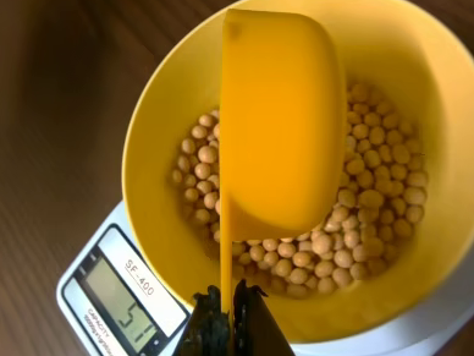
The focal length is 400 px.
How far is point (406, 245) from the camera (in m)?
0.133
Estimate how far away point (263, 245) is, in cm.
15.4
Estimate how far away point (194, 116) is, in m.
0.165
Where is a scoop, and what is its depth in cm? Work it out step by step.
Pixel: (284, 78)
Edges: (220, 160), (341, 160)
Size in pixels = 341 − 220 = 121 px
Physical size ≈ 3.0 cm
Distance from the camera = focal length × physical size ÷ size in pixels = 400 × 3.0 ÷ 121 = 9.9 cm
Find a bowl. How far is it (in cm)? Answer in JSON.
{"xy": [402, 53], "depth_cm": 12.8}
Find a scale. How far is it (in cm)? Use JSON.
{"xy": [122, 311], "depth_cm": 20.7}
